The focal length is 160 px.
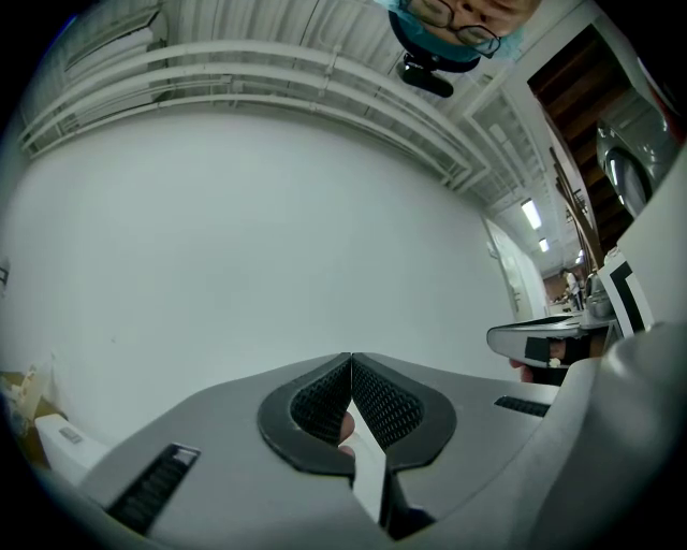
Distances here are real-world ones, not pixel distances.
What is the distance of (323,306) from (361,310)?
0.452 feet

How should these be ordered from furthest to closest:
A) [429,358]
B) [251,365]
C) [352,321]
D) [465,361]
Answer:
[465,361] → [429,358] → [352,321] → [251,365]

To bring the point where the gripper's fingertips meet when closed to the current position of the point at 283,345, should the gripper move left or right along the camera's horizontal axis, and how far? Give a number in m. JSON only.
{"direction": "left", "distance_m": 0.187}

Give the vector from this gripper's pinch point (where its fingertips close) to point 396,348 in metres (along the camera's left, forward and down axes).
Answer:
(-0.184, 0.459, 0.228)

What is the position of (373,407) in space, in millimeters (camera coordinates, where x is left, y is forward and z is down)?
(-17, 83, 82)

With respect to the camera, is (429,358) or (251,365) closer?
(251,365)

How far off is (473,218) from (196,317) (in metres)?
2.312

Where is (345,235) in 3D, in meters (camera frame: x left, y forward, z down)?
(0.002, 0.673, -0.162)

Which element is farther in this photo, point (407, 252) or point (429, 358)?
point (407, 252)

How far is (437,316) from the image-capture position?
0.716 metres

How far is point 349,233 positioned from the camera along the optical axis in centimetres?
68.6

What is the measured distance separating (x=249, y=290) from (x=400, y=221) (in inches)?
31.96

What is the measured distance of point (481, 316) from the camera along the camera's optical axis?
0.892 metres

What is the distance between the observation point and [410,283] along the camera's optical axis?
720 millimetres

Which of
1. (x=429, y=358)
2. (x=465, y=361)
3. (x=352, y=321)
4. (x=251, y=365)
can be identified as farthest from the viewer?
(x=465, y=361)

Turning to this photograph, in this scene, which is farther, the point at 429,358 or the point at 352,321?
the point at 429,358

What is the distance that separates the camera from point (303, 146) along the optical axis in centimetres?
82.0

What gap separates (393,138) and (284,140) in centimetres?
85.1

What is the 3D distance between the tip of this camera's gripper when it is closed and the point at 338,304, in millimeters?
443

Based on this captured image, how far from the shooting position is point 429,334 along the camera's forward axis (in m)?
0.657

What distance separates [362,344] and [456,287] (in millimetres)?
717

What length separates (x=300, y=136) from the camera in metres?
0.854

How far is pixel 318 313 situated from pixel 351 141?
1295 millimetres

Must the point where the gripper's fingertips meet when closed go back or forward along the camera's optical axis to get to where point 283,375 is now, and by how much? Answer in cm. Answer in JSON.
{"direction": "back", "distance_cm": 3.4}

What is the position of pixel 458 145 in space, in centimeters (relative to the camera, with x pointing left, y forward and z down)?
(-106.1, 110.5, -120.9)

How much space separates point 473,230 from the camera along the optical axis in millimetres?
1359

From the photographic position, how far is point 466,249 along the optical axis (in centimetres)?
110.7
